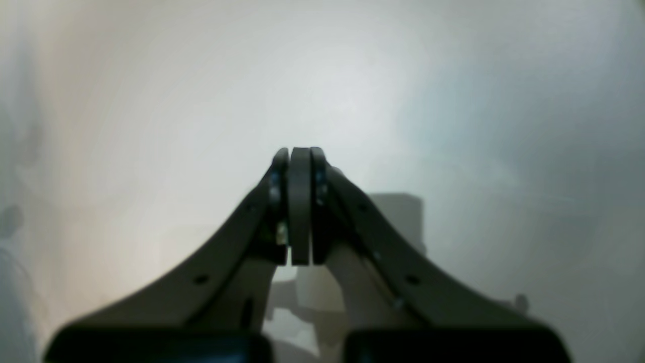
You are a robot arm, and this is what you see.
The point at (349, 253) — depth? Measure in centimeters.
7.7 cm.
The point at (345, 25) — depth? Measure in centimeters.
14.9 cm.
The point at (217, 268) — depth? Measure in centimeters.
6.0 cm.
